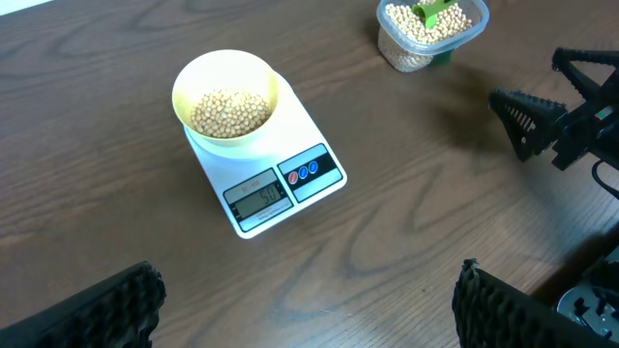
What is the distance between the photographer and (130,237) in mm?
357

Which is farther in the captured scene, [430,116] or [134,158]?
[430,116]

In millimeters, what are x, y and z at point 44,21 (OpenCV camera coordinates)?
(-393, -225, 457)

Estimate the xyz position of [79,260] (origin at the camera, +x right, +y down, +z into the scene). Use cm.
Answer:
(-25.6, 9.5, 34.3)

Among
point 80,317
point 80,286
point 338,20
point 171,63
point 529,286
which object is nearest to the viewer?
point 80,317

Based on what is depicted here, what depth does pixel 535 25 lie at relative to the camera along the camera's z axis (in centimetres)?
55.8

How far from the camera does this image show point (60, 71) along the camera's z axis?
0.429 meters

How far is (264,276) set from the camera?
356mm

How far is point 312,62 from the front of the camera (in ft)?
1.568

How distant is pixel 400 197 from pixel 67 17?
1.808ft

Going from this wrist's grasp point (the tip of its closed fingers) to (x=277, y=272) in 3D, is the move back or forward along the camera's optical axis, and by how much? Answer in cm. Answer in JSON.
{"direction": "forward", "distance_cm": 26.4}

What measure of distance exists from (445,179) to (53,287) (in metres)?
0.479

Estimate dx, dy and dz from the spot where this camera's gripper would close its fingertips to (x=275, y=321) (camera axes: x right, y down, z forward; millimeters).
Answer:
(-39, 125, 244)

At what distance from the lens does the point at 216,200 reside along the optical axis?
1.255 ft

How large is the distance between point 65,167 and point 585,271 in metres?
0.660

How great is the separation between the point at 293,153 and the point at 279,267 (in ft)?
0.453

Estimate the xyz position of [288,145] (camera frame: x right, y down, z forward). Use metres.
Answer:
(-0.029, -0.037, 0.396)

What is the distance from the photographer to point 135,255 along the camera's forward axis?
1.150 ft

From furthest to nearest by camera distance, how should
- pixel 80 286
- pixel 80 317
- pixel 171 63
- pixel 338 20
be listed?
pixel 338 20, pixel 171 63, pixel 80 286, pixel 80 317

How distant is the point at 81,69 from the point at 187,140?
7.52 inches

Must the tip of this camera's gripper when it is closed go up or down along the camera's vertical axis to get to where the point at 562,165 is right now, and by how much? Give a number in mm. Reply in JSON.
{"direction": "up", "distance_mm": 42}

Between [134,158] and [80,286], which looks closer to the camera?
[80,286]

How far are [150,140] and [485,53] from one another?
0.534 metres

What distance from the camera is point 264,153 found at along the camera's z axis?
38.4 cm

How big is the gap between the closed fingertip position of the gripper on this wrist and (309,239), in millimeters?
285

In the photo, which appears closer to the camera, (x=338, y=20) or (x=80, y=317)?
(x=80, y=317)

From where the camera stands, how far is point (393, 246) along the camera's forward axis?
38.3cm
